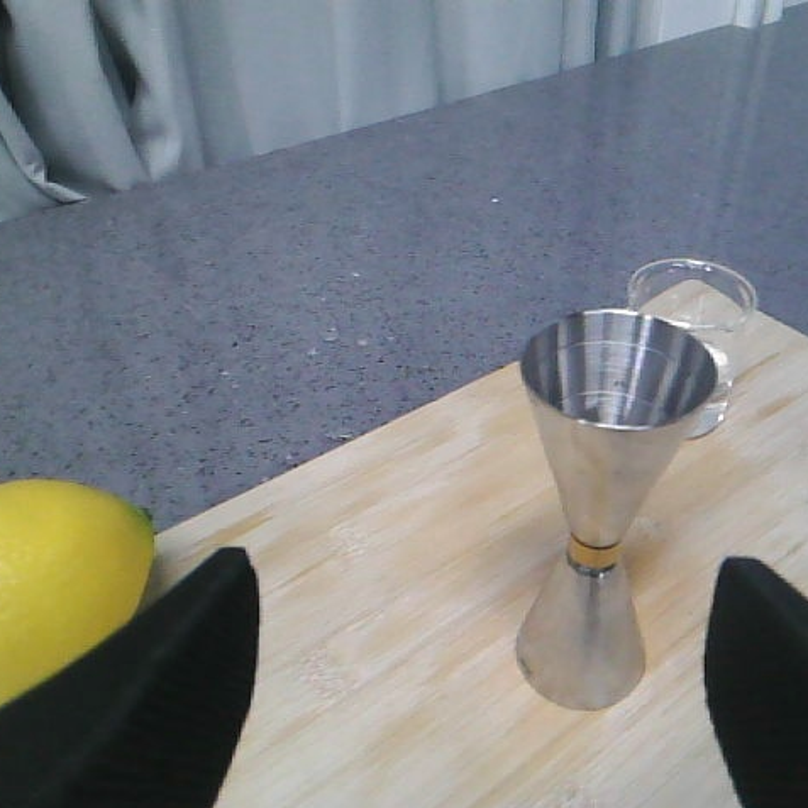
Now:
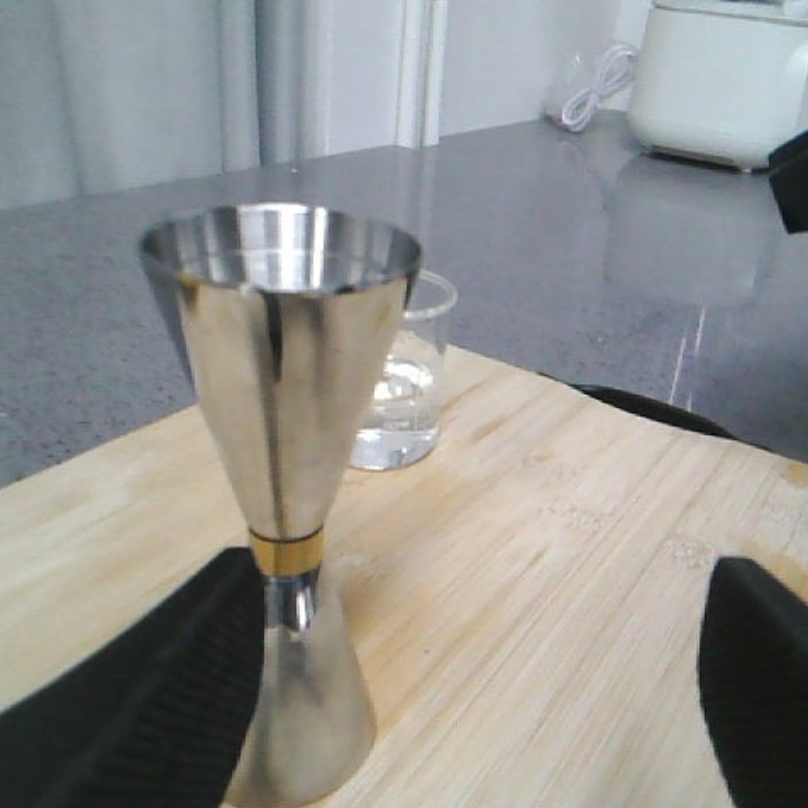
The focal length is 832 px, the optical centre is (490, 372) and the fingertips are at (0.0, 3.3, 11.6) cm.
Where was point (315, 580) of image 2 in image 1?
[612, 570]
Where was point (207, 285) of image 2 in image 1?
[562, 415]
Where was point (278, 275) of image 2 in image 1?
[606, 382]
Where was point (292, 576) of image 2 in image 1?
[597, 568]
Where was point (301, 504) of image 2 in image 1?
[607, 531]
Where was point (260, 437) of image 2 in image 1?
[585, 495]
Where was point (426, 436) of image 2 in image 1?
[716, 408]
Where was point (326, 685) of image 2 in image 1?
[612, 639]
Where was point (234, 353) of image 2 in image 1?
[574, 453]
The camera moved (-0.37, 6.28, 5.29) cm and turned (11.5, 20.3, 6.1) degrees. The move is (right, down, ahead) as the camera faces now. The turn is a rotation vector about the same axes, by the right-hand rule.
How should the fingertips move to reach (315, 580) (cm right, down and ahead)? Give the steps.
Match in image 1: (612, 570)
Lens distortion: small
With the camera's turn undone = (612, 570) rotated by (-11.5, -20.3, -6.1) degrees = (343, 762)
Shift in y = 762 - 580 = 182 px
Pixels from centre = 762 - 372 = 390 px
Depth = (focal length * move down - pixels from centre * move ahead) / shift = (832 * 6.28 - 390 * 5.29) / 182 = (5224.96 - 2063.1) / 182 = 3161.86 / 182 = 17.4 cm
Right of the camera = (x - centre x) * depth / focal length = (315 - 490) * 17.4 / 832 = -3.7 cm
Down from the camera = (y - centre y) * depth / focal length = (580 - 372) * 17.4 / 832 = 4.3 cm
From the fingertips = (right, down, depth) - fingertips = (-3.7, 4.3, 17.4) - (0.0, 3.3, 11.6) = (-3.7, 1.0, 5.8) cm
Is that point where the fingertips would close? no
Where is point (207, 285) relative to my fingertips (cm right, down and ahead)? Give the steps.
Match in image 1: (562, 415)
Lens distortion: small
With the camera's turn undone = (562, 415) rotated by (-11.5, -20.3, -6.1) degrees = (273, 600)
Shift in y = 600 - 285 = 315 px
Pixels from centre = 600 - 372 = 228 px
Depth = (focal length * move down - pixels from centre * move ahead) / shift = (832 * 6.28 - 228 * 5.29) / 315 = (5224.96 - 1206.12) / 315 = 4018.84 / 315 = 12.8 cm
Right of the camera = (x - centre x) * depth / focal length = (207 - 490) * 12.8 / 832 = -4.4 cm
Down from the camera = (y - centre y) * depth / focal length = (285 - 372) * 12.8 / 832 = -1.3 cm
From the fingertips = (right, down, depth) - fingertips = (-4.4, -1.3, 12.8) - (0.0, 3.3, 11.6) = (-4.4, -4.6, 1.2) cm
Is that point where the fingertips would close? no
